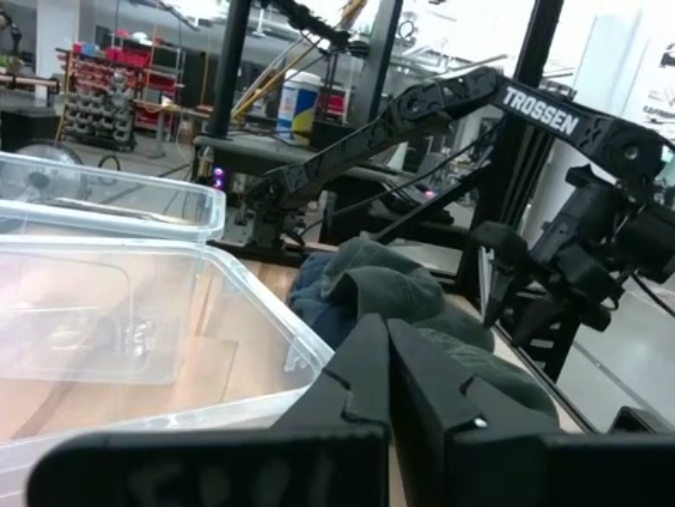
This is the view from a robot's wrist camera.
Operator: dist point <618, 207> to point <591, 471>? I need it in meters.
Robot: 0.508 m
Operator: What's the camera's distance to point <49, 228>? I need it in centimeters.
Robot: 29.7 cm
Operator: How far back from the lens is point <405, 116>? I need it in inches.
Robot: 24.0 in
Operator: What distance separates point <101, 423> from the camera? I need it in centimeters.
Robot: 28.7 cm
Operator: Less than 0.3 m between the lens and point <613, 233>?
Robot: No
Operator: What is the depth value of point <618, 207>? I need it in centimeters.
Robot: 46.1 cm
